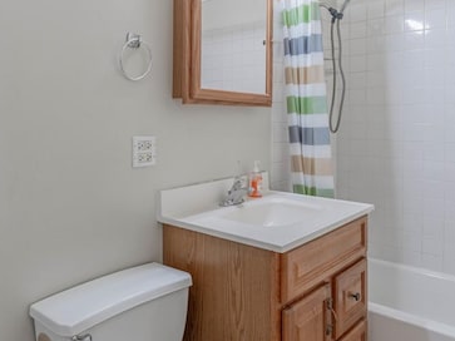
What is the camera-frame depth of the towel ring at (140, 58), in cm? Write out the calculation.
Opposite edges: (134, 33), (134, 81)
True size across the view: about 17.6 cm
Size in pixels = 81 - 33 = 48 px
Focal length: about 420 px
Depth = focal length * true size / size in pixels = 420 * 17.6 / 48 = 154.0 cm
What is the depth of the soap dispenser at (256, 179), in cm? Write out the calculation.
Opposite edges: (256, 160), (255, 198)
True size across the view: about 18.0 cm
Size in pixels = sqrt((256 - 255)^2 + (198 - 160)^2) = 38 px
Depth = focal length * true size / size in pixels = 420 * 18.0 / 38 = 198.9 cm
